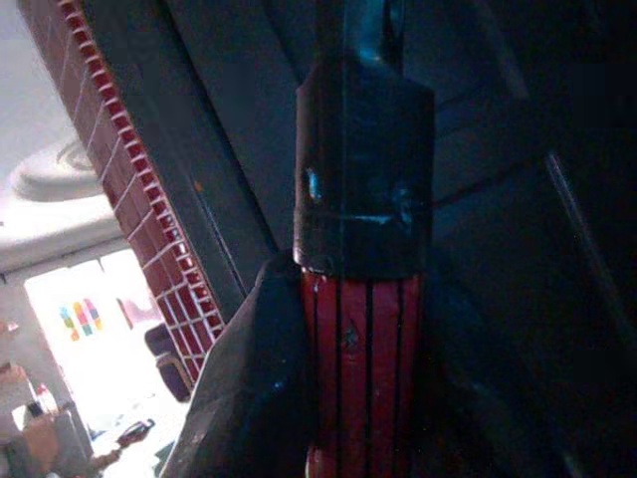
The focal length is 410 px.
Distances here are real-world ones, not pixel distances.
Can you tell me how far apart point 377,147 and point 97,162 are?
72.7cm

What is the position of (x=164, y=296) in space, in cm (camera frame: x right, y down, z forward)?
(-24.7, 9.4, 63.3)

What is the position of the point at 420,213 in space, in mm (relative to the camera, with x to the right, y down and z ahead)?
(15, -3, 62)

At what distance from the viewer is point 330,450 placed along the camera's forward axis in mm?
72

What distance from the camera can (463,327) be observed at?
0.061 m

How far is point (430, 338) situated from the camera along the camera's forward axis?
6.2 cm

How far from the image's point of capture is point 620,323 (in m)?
0.503

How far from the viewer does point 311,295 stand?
66 mm

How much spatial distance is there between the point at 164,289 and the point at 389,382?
618 mm

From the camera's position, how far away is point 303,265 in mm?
67

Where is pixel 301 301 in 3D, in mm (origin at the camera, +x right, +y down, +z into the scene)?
(-4, 11, 69)

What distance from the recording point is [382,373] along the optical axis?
0.066 m

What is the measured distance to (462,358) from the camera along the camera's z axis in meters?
0.058

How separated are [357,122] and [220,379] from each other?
0.043m

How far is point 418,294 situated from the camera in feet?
0.212

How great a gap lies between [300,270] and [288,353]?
0.052 ft
